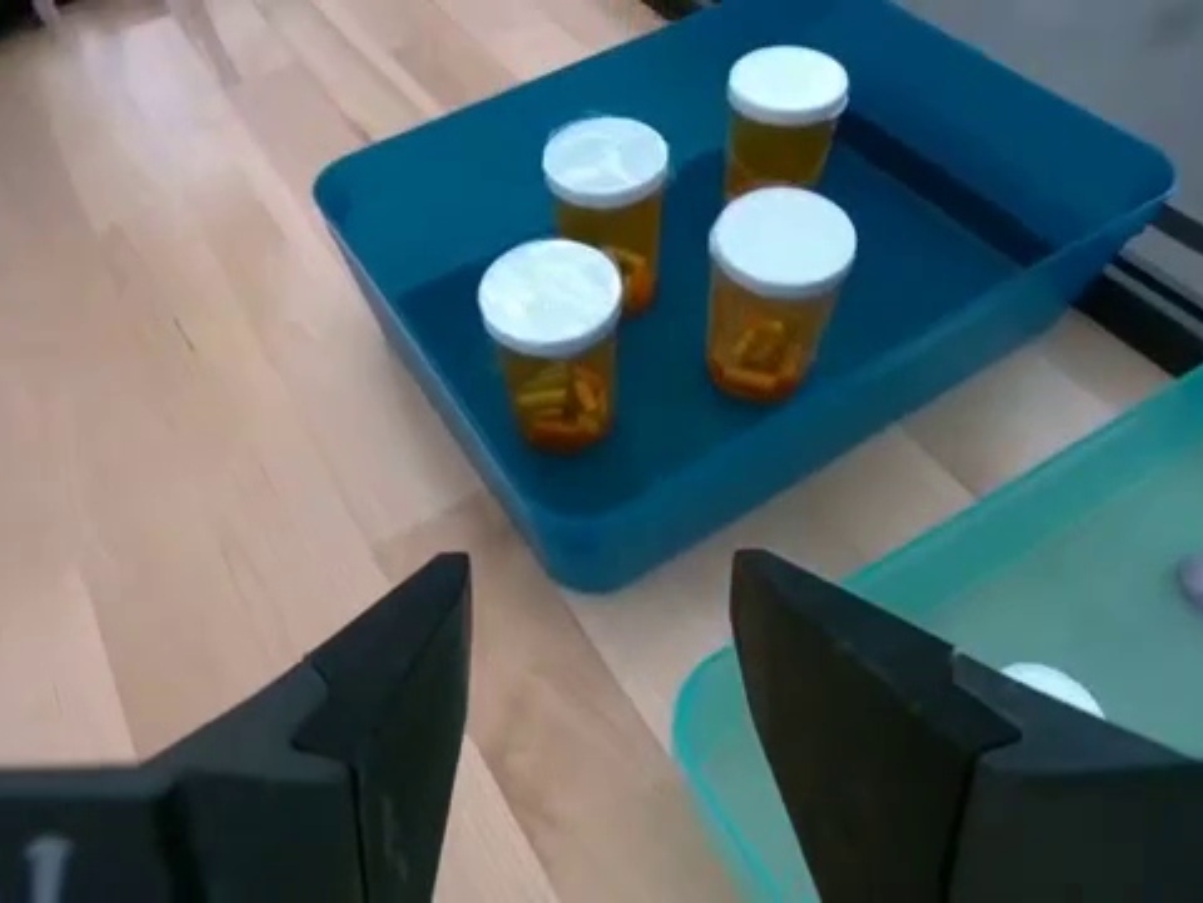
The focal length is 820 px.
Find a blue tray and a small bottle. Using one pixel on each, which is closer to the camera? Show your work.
Blue tray: pixel (996, 189), depth ~ 33.3 cm
Small bottle: pixel (783, 242), depth ~ 26.3 cm
Comparison: 26.3 < 33.3
Answer: small bottle
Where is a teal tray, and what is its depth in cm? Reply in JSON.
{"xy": [1033, 580], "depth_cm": 26.3}
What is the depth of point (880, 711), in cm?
7.2
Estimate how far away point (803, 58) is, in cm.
32.0
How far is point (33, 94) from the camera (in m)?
0.481
